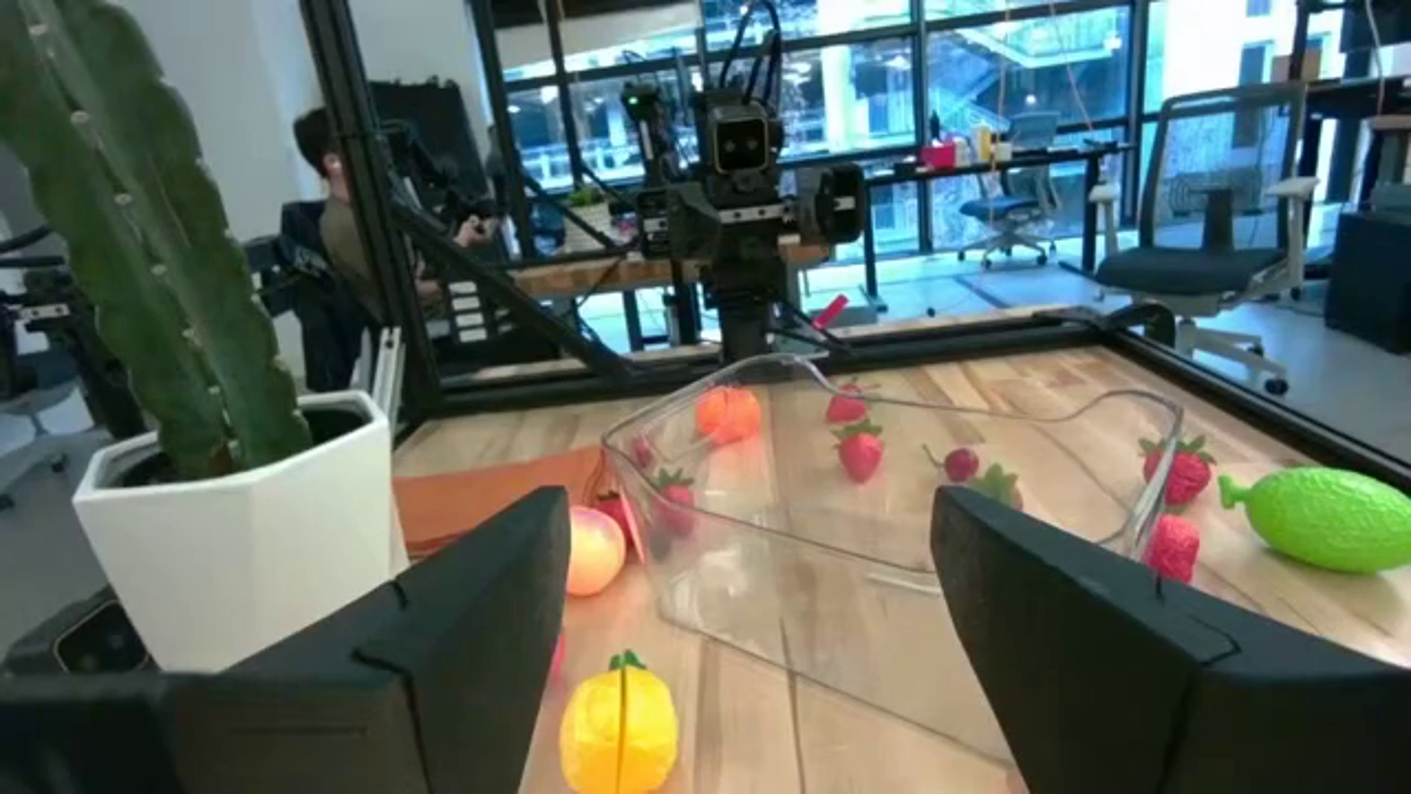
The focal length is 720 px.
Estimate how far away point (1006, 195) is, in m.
3.594
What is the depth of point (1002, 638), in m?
0.089
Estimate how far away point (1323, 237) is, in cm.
320.4
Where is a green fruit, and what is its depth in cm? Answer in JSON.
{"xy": [1330, 517], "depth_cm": 35.7}
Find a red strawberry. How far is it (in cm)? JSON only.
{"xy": [1173, 548], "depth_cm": 37.3}
